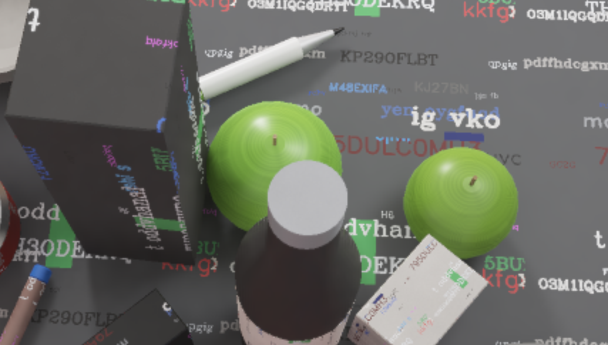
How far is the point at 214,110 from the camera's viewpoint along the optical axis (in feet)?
2.013

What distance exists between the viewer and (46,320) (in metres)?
0.554

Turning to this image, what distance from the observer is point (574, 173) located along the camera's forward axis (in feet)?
1.991

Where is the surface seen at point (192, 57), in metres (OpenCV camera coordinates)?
(-0.056, -0.057, 0.460)

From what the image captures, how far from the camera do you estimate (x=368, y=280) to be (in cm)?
57.3

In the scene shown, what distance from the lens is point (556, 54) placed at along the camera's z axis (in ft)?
2.099

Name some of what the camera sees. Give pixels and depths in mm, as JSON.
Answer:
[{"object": "marker", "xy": [14, 330], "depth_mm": 539}]

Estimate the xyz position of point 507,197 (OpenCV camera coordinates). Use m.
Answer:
(0.116, 0.015, 0.539)

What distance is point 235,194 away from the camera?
526 mm

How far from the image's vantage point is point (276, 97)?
0.619 m

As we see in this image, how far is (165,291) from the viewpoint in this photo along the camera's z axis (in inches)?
22.22
